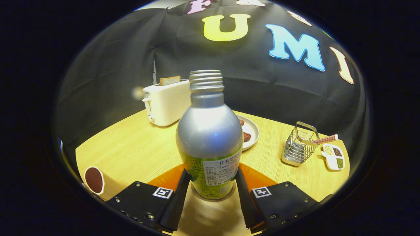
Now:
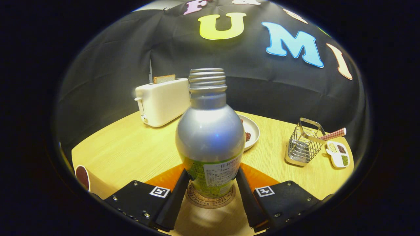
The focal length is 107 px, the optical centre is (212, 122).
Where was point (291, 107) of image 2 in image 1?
[291, 109]
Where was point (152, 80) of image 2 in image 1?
[156, 79]
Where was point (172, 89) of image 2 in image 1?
[178, 91]
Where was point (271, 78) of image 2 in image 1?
[273, 80]
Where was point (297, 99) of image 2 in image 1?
[297, 101]
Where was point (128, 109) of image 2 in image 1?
[132, 108]
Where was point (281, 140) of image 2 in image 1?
[279, 141]
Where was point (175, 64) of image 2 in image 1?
[179, 64]
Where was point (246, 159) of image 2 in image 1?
[245, 159]
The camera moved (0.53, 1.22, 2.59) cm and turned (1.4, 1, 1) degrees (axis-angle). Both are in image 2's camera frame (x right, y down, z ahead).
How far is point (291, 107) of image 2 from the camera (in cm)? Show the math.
In image 1: (291, 109)
Lens distortion: too large to triangulate
Estimated depth ≈ 40.4 cm
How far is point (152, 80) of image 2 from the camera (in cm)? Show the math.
In image 1: (156, 79)
Lens distortion: too large to triangulate
Estimated depth ≈ 79.5 cm
